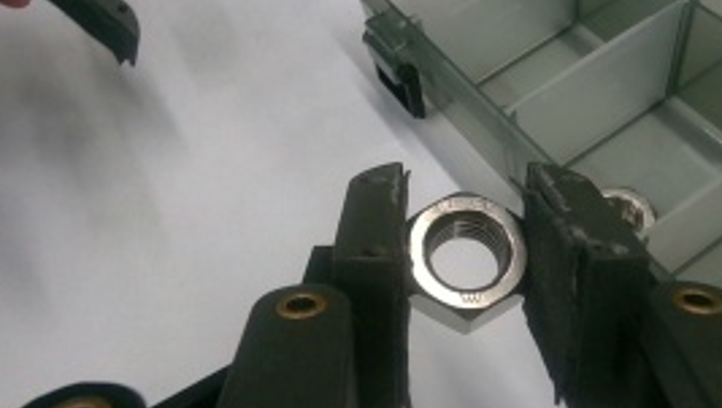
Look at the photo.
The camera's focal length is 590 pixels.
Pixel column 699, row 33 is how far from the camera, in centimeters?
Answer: 16.0
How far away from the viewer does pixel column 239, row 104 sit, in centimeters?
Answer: 24.8
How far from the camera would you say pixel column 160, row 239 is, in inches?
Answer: 8.7
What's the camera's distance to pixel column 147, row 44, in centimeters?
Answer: 28.7
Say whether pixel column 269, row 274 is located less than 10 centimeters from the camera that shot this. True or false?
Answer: False.
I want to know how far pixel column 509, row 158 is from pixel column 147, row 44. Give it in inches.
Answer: 7.6
